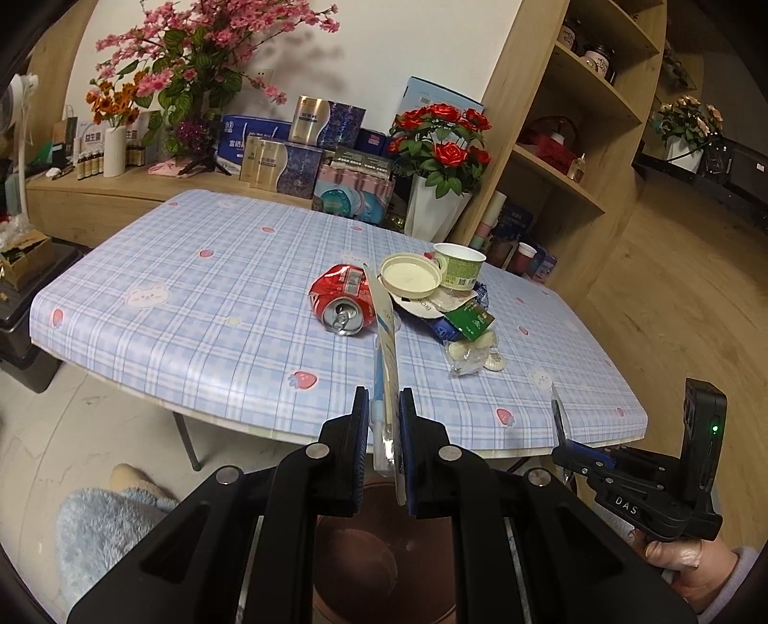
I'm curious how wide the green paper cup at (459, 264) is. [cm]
The green paper cup at (459, 264) measures 7.0 centimeters across.

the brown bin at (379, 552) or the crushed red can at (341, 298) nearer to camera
The nearer to the camera, of the brown bin at (379, 552) and the crushed red can at (341, 298), is the crushed red can.

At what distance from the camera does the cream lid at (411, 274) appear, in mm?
The cream lid at (411, 274) lies at roughly 452 millimeters from the camera.

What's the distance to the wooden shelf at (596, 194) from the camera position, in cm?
The z-distance from the camera to the wooden shelf at (596, 194) is 75.6 centimeters.

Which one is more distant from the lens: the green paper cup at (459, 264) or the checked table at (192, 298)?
Between the green paper cup at (459, 264) and the checked table at (192, 298), the object deeper in the scene is the green paper cup.

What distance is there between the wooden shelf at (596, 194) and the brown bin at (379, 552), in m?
Going straight from the wooden shelf at (596, 194) to the brown bin at (379, 552) covers 1.223 meters.

